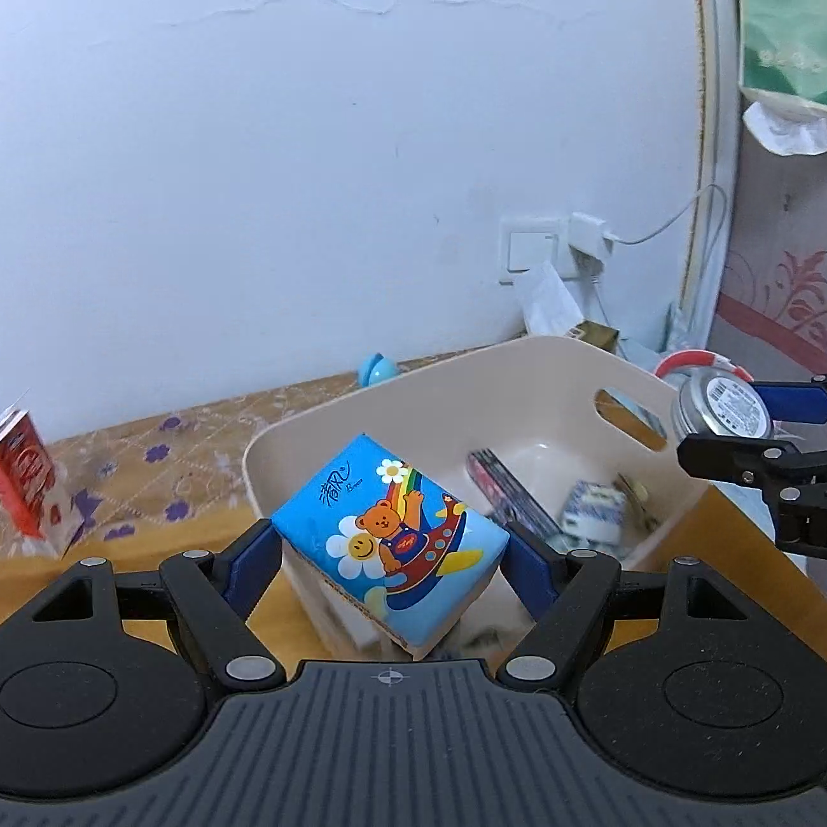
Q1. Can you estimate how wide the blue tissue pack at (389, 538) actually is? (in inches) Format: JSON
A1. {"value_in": 1.7}

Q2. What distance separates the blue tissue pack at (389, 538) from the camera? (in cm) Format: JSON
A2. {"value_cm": 13.2}

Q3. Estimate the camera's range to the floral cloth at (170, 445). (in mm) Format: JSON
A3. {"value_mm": 477}

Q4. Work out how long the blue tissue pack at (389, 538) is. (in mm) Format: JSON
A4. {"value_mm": 60}

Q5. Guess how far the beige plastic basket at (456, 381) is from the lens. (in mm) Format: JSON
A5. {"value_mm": 365}

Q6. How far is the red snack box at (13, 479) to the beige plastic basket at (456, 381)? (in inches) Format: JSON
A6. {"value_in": 14.6}

